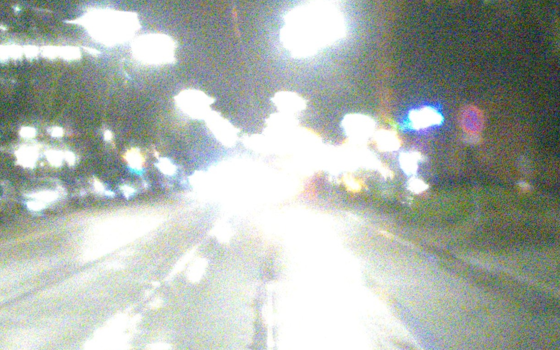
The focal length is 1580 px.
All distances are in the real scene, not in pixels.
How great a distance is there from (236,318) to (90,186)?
186 ft

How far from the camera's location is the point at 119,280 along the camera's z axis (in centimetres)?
2128

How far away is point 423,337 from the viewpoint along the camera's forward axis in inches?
593

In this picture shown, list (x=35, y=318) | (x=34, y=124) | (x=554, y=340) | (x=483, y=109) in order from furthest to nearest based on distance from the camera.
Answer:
(x=34, y=124), (x=483, y=109), (x=35, y=318), (x=554, y=340)

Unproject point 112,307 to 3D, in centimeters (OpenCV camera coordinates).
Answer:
(-186, 146, 1750)

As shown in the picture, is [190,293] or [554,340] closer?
[554,340]

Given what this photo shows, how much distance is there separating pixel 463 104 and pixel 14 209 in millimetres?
21527

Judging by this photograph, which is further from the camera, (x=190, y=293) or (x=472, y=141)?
(x=472, y=141)

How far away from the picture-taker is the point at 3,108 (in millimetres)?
59731

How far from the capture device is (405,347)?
13334 millimetres

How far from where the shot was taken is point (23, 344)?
13459mm

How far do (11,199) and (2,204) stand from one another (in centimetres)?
40

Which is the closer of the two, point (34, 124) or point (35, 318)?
point (35, 318)

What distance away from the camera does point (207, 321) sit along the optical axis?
15.8 meters

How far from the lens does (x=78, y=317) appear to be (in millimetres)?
16035

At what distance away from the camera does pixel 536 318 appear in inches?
652

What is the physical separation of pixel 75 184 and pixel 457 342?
164 ft

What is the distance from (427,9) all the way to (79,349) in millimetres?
51286

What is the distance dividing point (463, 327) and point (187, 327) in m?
2.86

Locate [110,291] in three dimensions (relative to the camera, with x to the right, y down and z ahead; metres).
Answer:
(-2.06, 1.41, 19.16)

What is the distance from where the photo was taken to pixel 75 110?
6963 cm

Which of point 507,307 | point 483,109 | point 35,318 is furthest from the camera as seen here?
point 483,109

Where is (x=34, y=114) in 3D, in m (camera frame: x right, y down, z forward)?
(-9.26, -2.28, 59.64)
